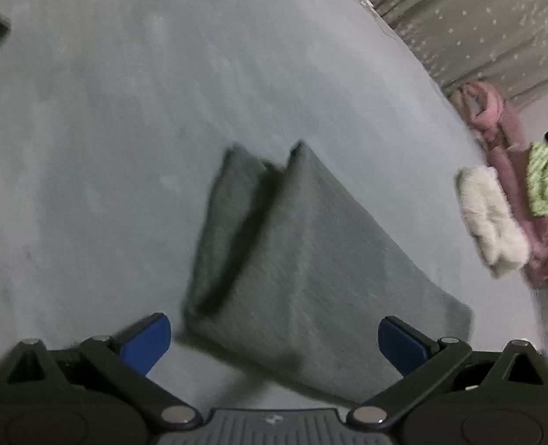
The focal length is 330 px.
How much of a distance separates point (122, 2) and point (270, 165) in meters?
0.182

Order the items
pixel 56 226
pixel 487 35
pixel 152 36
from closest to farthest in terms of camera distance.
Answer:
1. pixel 56 226
2. pixel 152 36
3. pixel 487 35

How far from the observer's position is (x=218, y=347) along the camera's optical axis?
0.507 feet

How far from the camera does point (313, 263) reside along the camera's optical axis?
18.6 centimetres

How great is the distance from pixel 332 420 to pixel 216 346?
108 millimetres

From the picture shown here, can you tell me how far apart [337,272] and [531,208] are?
4.730 feet

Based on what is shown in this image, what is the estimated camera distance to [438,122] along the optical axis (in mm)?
846

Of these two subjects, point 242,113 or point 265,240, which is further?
point 242,113

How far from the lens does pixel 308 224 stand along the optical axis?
0.191 metres

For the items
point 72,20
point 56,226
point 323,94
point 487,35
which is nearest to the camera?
point 56,226

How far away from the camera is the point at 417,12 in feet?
5.807

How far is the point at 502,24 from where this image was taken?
1.600 metres

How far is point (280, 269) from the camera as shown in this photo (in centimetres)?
16.8

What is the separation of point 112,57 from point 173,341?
0.176 m

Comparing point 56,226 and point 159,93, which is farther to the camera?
point 159,93

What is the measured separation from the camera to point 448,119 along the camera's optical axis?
1.041 metres

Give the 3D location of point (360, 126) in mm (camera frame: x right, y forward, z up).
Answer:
(110, 396, 124)

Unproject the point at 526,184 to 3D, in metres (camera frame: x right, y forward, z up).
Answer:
(1.191, 1.188, 0.203)

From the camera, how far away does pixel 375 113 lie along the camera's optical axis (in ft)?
1.527

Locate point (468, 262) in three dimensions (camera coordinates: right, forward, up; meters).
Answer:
(0.364, 0.527, -0.070)

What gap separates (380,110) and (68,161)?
475 millimetres

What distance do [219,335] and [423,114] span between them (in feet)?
2.575

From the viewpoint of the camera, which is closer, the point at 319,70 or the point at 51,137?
the point at 51,137
